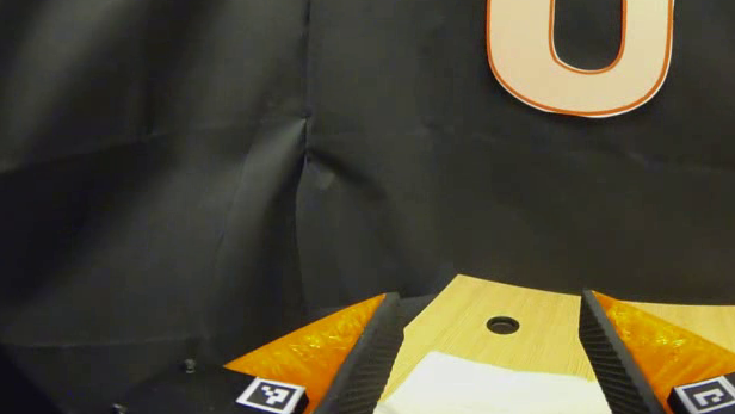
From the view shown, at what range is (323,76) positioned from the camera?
0.647 m

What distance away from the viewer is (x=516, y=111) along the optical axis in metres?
0.526

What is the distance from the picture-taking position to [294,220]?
717 mm

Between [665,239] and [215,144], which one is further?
[215,144]

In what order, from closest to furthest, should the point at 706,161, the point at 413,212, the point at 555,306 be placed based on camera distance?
the point at 706,161 < the point at 555,306 < the point at 413,212

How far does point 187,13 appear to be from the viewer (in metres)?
0.510

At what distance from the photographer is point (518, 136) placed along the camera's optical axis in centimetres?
54.1

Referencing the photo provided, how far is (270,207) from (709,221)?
73.8cm

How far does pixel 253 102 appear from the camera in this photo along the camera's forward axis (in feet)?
2.055

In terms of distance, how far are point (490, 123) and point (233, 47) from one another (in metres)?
0.460

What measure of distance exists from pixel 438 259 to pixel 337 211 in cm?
22.3

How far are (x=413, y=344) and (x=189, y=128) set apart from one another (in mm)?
504

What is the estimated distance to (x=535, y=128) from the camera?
1.703ft

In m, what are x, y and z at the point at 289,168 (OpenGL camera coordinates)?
(-0.145, 0.073, -0.691)

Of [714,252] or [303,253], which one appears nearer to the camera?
[714,252]

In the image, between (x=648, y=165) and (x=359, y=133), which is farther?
(x=359, y=133)

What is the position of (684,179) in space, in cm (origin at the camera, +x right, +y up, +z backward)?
(45.2, 2.5, -41.4)

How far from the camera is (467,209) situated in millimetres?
647

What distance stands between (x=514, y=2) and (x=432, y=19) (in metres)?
0.144

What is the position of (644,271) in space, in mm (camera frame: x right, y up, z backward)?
(442, -147, -509)

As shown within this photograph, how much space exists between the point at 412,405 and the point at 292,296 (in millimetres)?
394

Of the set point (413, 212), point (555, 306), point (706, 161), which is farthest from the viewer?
point (413, 212)

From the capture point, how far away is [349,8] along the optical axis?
1.915 feet
